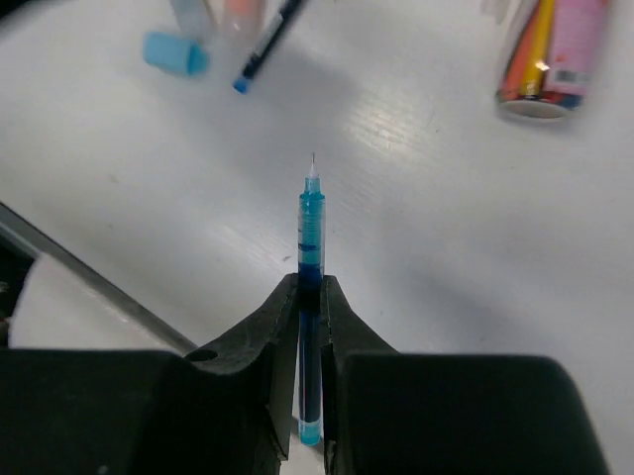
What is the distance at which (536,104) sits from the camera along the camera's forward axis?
19.8 cm

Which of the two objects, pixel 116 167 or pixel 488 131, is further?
pixel 116 167

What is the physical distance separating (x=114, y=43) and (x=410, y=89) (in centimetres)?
23.2

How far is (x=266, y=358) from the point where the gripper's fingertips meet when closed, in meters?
0.075

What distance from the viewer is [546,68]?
189 mm

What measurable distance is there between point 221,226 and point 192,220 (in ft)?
0.084

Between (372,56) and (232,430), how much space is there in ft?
0.816

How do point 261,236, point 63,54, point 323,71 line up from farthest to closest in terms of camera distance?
1. point 63,54
2. point 261,236
3. point 323,71

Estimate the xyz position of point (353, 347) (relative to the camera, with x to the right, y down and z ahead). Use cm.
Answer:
(0.6, 2.4, 8.1)

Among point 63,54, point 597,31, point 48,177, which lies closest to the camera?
point 597,31

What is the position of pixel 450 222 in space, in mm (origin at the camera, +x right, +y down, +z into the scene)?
(81, -8, 252)

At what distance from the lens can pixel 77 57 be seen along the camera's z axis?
1.020 feet

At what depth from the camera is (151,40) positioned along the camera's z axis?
0.273 m

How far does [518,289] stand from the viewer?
247 millimetres

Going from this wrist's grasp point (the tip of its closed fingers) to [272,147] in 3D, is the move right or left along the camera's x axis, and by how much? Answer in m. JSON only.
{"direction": "left", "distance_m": 0.032}

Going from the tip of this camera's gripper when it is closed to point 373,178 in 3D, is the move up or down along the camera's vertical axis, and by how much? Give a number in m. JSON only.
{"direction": "up", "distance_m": 0.057}

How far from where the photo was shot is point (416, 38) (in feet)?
0.794

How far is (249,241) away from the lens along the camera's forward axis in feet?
0.961

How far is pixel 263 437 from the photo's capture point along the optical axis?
65mm

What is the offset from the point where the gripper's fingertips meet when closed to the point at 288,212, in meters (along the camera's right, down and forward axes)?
(-0.021, -0.035, 0.132)

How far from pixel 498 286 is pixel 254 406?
234 millimetres

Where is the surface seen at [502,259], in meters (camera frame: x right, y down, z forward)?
(0.113, 0.016, 0.247)

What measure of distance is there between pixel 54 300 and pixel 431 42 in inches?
14.72

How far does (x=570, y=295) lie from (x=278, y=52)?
24.7cm

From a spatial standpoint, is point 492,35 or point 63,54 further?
point 63,54

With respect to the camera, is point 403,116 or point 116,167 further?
point 116,167

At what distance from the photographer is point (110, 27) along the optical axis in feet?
0.981
